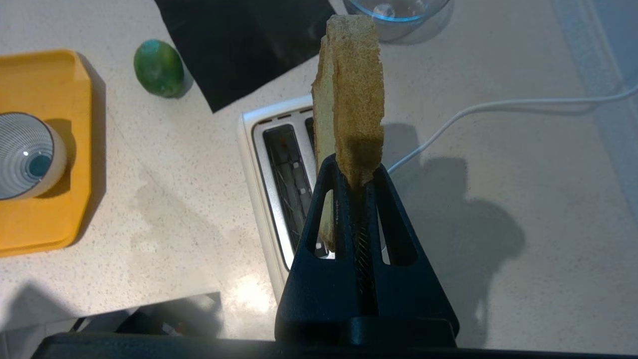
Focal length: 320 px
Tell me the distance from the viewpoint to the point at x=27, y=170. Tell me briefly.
0.446 m.
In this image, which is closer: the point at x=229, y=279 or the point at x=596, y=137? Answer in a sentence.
The point at x=229, y=279 is closer.
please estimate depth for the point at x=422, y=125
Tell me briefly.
About 0.495 m from the camera.
